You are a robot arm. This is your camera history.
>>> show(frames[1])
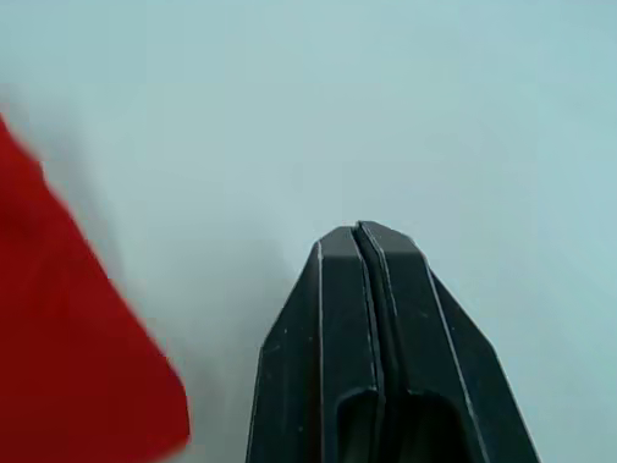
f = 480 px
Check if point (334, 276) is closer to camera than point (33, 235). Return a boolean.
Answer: True
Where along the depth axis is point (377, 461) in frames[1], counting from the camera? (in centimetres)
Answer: 6.3 centimeters.
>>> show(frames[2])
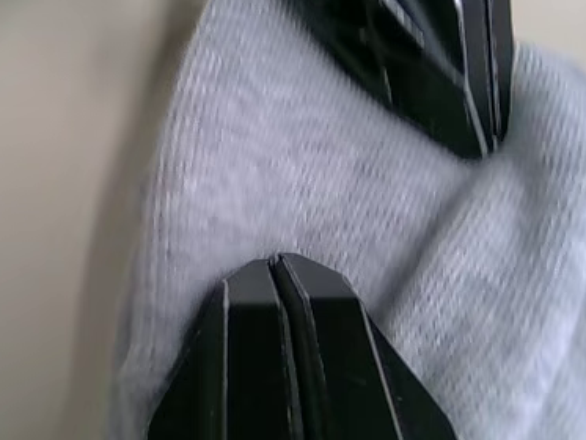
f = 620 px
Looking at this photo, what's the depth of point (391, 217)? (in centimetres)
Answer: 10.5 centimeters.
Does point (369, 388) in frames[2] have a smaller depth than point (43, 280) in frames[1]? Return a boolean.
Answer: True
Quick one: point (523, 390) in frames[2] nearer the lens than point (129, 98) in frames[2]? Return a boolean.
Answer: True
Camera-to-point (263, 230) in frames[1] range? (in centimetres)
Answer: 13.2 centimeters.
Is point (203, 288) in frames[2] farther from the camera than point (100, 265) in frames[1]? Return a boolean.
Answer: False
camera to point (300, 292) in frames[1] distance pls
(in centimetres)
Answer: 7.3 centimeters.
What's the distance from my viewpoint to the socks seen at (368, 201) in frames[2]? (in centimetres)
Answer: 10.6 centimeters.
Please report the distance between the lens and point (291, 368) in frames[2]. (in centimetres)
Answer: 6.6 centimeters.
